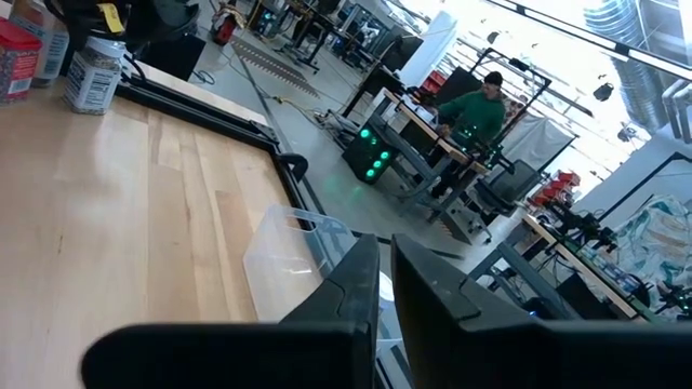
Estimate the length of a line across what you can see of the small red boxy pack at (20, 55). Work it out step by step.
Actual size: about 8.2 cm
Opposite edges: (20, 28), (20, 99)
Size in the image = 99 - 28 = 71 px
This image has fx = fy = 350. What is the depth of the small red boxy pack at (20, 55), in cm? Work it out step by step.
Distance from the camera = focal length * actual size / size in the image = 350 * 8.2 / 71 = 40.4 cm
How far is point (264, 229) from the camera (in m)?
0.45
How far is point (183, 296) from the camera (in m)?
0.36
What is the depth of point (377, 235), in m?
2.85
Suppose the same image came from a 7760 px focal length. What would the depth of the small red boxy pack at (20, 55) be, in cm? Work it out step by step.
Distance from the camera = focal length * actual size / size in the image = 7760 * 8.2 / 71 = 896.2 cm
